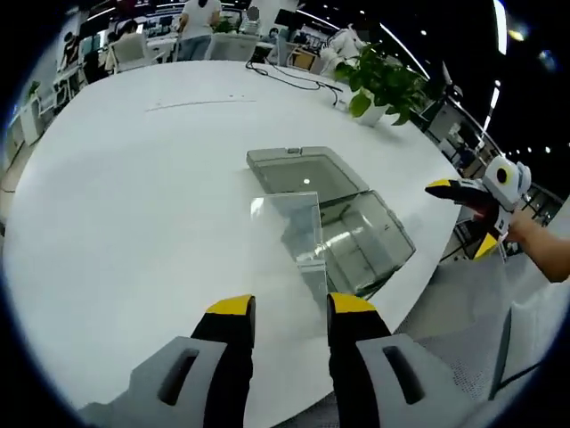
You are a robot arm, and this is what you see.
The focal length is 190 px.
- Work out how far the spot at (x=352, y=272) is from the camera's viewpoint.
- 22.8 cm.
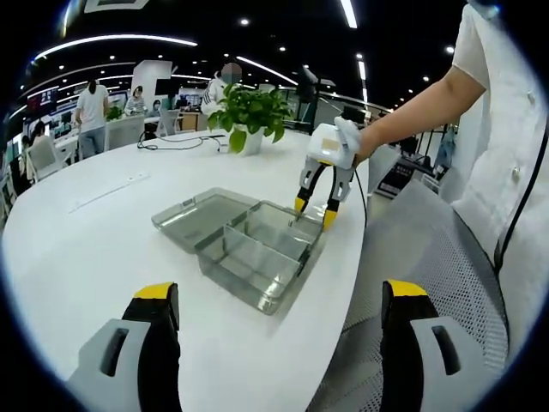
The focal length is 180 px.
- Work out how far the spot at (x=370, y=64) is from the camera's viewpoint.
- 295.4 cm.
